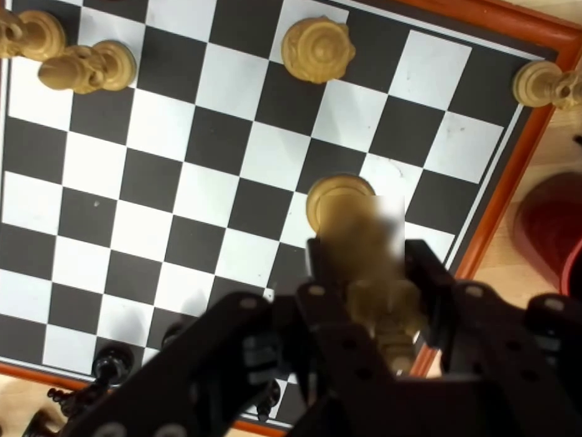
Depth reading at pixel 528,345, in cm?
9.6 cm
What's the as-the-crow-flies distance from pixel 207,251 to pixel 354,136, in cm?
13.4 cm
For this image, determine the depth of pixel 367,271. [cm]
15.6 cm
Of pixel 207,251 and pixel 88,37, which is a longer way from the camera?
pixel 207,251
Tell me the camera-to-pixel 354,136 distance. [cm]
30.4 cm
